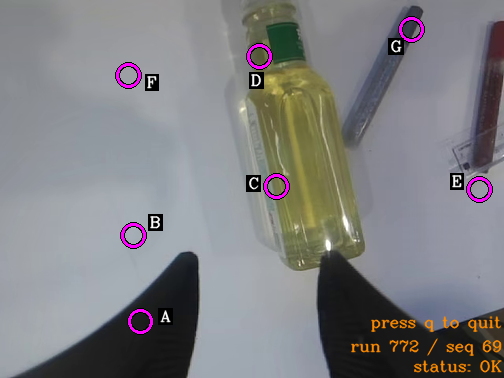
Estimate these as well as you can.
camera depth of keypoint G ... 32.5 centimeters.
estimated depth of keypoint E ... 34.4 centimeters.
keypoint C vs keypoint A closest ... Keypoint A.
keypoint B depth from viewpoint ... 31.2 centimeters.
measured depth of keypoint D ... 28.2 centimeters.
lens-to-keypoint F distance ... 31.1 centimeters.
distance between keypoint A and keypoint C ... 19.8 centimeters.
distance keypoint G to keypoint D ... 13.9 centimeters.
